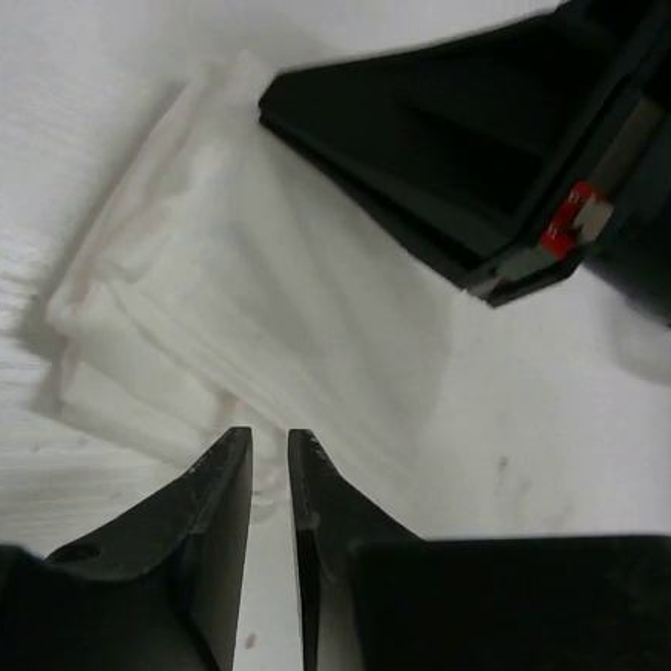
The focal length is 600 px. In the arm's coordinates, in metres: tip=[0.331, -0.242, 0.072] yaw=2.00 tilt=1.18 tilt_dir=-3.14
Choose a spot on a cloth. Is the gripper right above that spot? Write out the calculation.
Cloth: at (230, 294)
Going straight down, the gripper lands at: (141, 444)
Error right in the picture: about 0.033 m
Error up in the picture: about 0.054 m
Picture right, in the arm's axes = (cos(yaw), sin(yaw)) = (cos(2.00), sin(2.00)) = (-0.416, 0.909)
Picture up, in the arm's axes = (-sin(yaw), cos(yaw)) = (-0.909, -0.416)
Move = error right * picture right + error up * picture up = 0.033 * (-0.416, 0.909) + 0.054 * (-0.909, -0.416) = (-0.063, 0.008) m
Target = tip + move = (0.331, -0.242) + (-0.063, 0.008) = (0.268, -0.234) m
Length of the move = sqrt((-0.063)^2 + 0.008^2) = 0.064 m
Lined up (within 0.02 m)? 0.064 >= 0.02, so no
